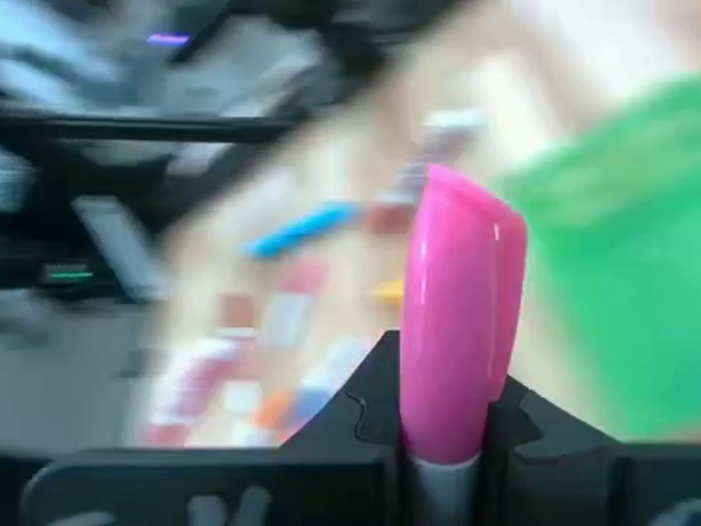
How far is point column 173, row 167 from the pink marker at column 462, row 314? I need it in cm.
Just about 67.4 cm.
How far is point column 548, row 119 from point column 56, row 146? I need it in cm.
Just about 55.1 cm.
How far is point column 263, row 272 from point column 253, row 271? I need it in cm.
Just about 1.8 cm.
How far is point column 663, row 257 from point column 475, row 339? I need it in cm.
Just about 23.6 cm.
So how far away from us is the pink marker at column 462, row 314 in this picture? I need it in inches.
The camera is 2.5 in from the pink marker at column 462, row 314.
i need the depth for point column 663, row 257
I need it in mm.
It's 244 mm away.
